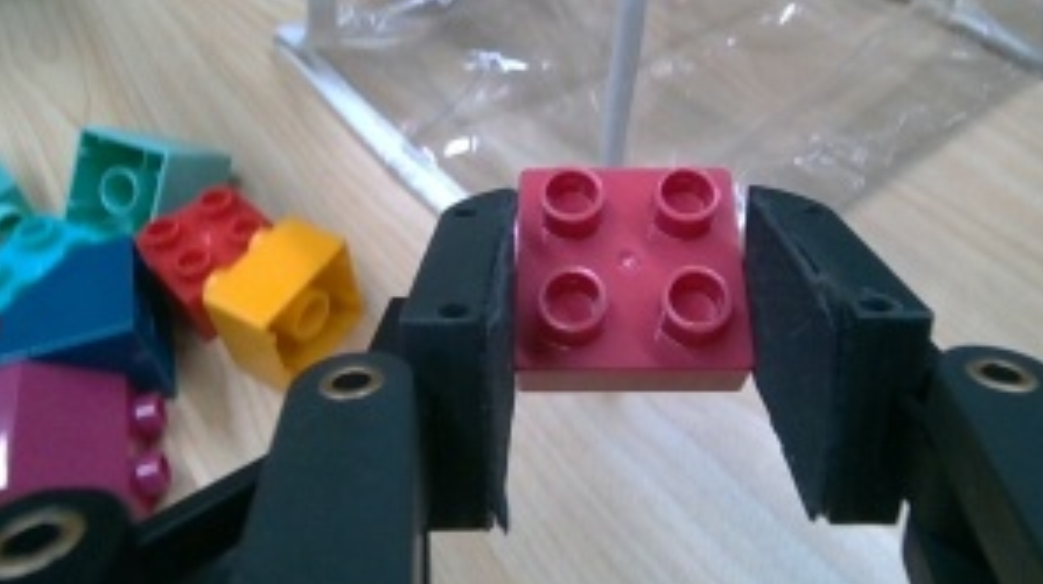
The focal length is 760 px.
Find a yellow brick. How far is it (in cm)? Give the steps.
Pixel: (285, 295)
Edges: (227, 345), (347, 249)
Size in pixels = √((347 - 227)² + (345 - 249)²) = 154 px
True size ≈ 3.7 cm
Depth = focal length × true size / size in pixels = 760 × 3.7 / 154 = 18.3 cm
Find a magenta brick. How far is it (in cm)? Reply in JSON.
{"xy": [29, 438], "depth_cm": 15.6}
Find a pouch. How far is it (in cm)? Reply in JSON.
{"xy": [530, 1], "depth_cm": 33.5}
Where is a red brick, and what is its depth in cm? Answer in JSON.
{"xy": [635, 278], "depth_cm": 10.4}
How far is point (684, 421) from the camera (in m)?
0.197
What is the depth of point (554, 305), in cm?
10.1
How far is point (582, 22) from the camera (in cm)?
32.6
